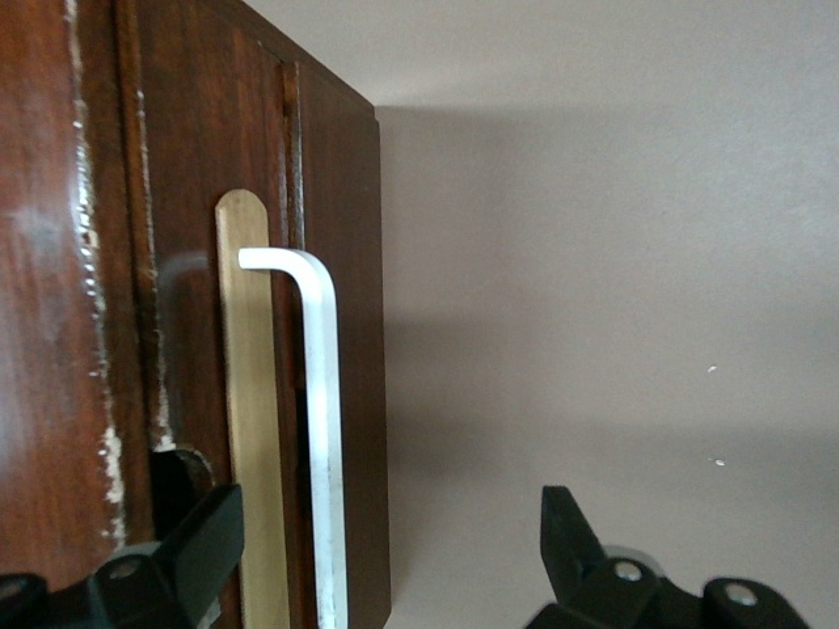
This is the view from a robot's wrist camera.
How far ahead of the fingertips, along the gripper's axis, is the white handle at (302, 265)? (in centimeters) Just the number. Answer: 1.7
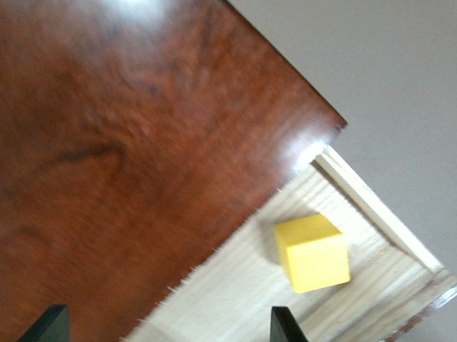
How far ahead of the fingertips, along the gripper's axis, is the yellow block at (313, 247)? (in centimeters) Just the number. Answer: 13.0
